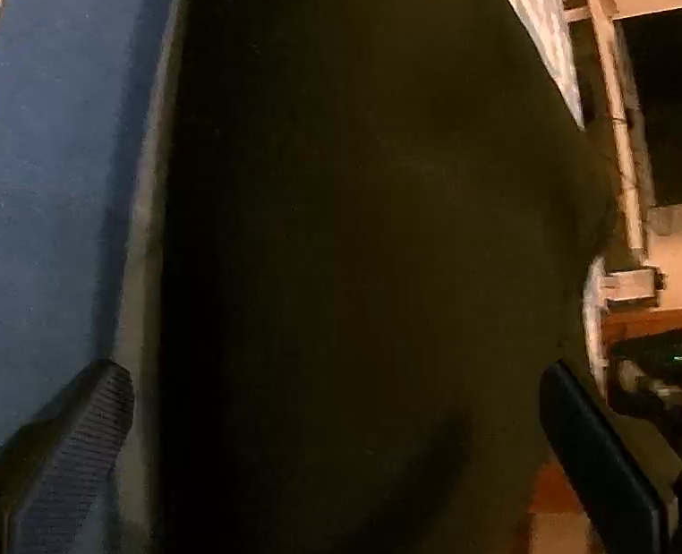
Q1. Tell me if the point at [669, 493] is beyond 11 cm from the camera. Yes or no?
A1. no

